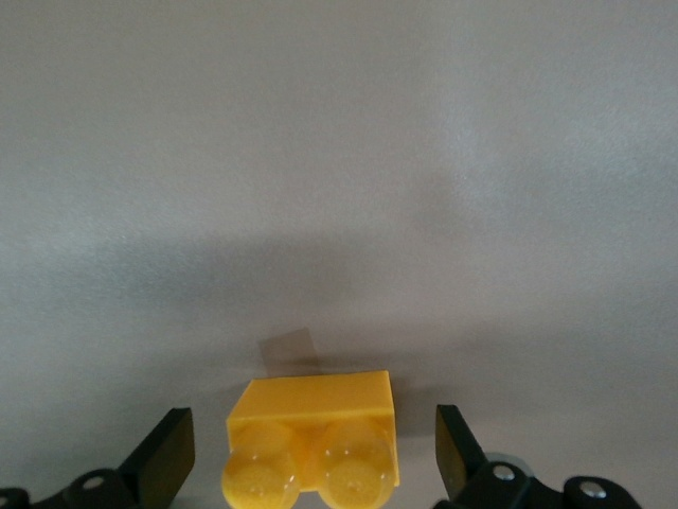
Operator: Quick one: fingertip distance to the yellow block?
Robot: 0.4 inches
